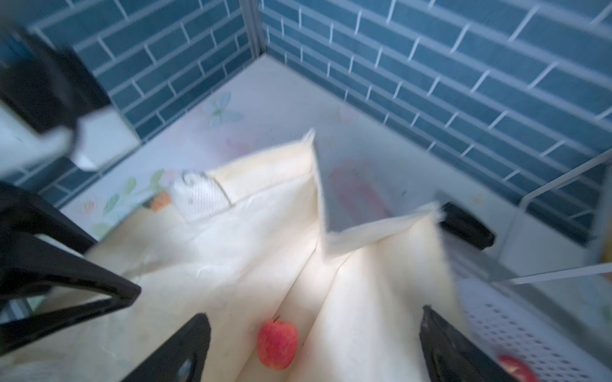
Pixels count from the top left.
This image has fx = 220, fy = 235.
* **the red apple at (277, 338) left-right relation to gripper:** left
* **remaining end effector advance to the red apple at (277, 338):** 12 centimeters
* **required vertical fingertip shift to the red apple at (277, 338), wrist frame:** down 19 centimeters
